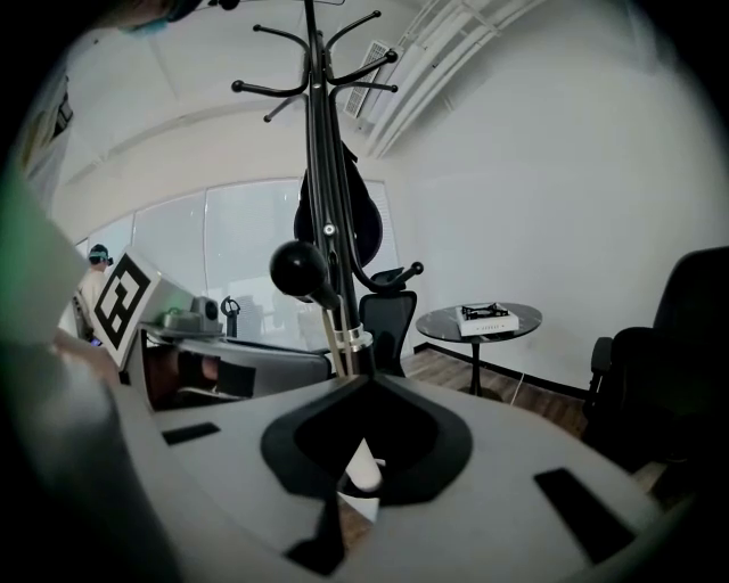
Input: I'm checking: the spot at (484,251) further than 0.75 m from the camera?
Output: Yes
Input: What depth would a depth sensor at the camera report for the spot at (408,310) (meters)?
Output: Looks like 1.01 m.
Input: Camera-to-spot at (275,312) range (meters)?
Output: The camera is 1.60 m from the spot at (275,312).
